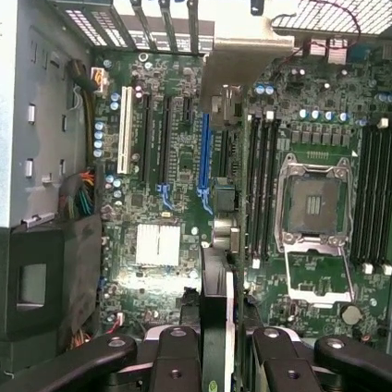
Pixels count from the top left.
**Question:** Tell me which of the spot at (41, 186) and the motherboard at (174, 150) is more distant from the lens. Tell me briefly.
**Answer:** The motherboard at (174, 150).

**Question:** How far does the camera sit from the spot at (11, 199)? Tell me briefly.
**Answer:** Somewhere near 23.6 centimeters.

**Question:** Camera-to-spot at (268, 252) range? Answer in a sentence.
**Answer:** The spot at (268, 252) sits about 38.0 centimeters away.

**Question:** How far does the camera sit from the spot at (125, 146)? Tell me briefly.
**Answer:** Maybe 36.2 centimeters.

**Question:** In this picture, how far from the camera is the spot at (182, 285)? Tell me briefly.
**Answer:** 38.5 centimeters, roughly.

